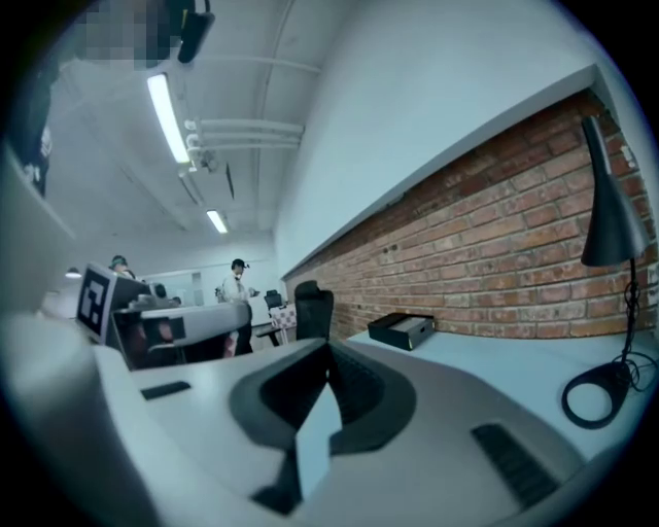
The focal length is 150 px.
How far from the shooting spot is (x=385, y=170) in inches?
23.32

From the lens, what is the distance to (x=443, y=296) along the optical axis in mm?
559

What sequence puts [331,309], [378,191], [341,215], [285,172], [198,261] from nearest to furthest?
[378,191]
[341,215]
[331,309]
[285,172]
[198,261]

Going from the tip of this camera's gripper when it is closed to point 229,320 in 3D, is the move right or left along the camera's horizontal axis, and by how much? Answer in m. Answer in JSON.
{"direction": "left", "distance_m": 0.085}

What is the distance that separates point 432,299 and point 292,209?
200.1 cm

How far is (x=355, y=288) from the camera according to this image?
1.172 meters

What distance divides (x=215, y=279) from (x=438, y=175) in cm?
506.4

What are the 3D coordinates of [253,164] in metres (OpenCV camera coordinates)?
(-1.291, -1.677, 2.202)

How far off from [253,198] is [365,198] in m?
3.253

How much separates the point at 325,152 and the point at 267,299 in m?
3.810

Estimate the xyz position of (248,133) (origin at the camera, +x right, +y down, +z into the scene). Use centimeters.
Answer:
(-90.0, -143.8, 129.1)

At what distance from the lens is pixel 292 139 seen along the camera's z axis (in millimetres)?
1488

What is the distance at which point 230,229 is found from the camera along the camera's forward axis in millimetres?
4052

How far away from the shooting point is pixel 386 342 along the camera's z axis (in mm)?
610

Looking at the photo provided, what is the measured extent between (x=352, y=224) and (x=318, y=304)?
2.429ft

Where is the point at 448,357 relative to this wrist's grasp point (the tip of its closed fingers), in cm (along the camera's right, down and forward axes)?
(39.5, 25.8, 27.8)

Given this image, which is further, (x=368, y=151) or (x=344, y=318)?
(x=344, y=318)

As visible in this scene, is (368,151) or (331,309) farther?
(331,309)

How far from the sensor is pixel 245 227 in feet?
14.147

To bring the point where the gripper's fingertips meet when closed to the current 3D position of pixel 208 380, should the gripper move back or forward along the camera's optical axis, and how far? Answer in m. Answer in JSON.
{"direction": "back", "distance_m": 0.064}

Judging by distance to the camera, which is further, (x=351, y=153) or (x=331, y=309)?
(x=331, y=309)

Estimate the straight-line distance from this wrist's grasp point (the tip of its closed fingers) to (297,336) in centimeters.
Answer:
149.8

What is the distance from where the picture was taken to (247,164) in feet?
7.070

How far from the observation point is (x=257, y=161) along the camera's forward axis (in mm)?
2000

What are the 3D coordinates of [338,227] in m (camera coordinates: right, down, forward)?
(0.056, -0.237, 1.029)

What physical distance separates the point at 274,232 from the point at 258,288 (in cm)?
171.6

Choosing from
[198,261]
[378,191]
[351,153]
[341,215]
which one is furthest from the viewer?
[198,261]
